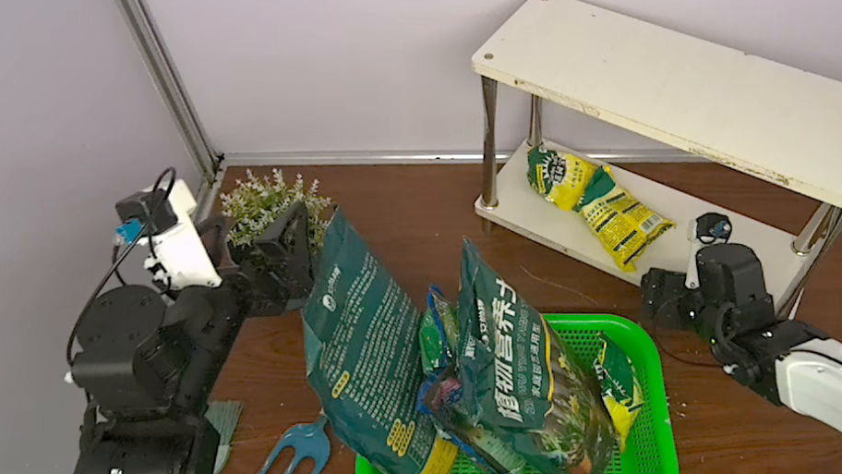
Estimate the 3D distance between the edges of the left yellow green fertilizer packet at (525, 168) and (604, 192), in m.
0.130
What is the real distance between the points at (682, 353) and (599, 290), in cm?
15.3
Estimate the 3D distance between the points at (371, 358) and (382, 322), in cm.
5.1
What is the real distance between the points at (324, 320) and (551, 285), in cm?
46.4
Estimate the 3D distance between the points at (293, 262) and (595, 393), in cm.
42.7
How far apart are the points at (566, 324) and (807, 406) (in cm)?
35.1
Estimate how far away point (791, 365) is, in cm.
61.1
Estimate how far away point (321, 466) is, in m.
0.875
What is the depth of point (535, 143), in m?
1.167
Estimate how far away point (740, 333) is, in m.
0.690
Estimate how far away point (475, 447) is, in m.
0.745
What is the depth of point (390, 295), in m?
0.797
